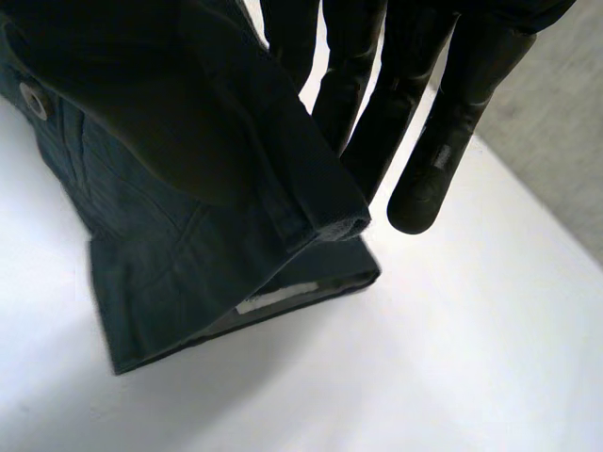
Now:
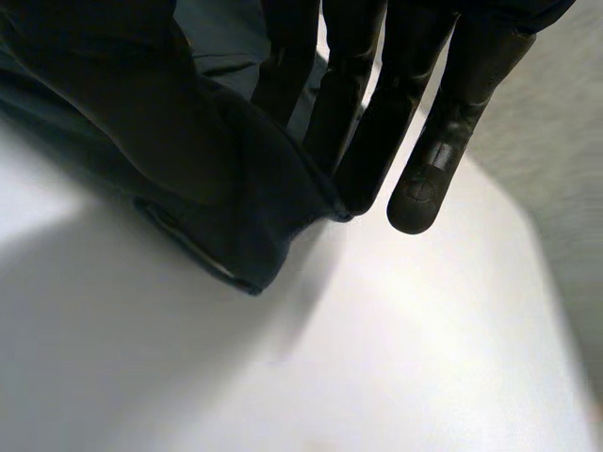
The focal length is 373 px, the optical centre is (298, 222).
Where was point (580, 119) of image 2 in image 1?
out of view
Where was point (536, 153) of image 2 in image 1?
out of view
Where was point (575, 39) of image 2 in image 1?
out of view
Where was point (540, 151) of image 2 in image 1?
out of view
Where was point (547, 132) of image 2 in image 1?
out of view
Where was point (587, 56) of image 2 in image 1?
out of view
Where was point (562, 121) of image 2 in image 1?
out of view
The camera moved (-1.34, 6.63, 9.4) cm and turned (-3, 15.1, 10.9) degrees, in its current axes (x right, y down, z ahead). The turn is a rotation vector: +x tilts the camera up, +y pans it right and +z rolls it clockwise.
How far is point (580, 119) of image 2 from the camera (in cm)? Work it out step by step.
In image 1: out of view, so can't triangulate
Depth by eye ≈ 60.2 cm
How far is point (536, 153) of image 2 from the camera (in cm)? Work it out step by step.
In image 1: out of view, so can't triangulate
Depth by eye ≈ 64.8 cm
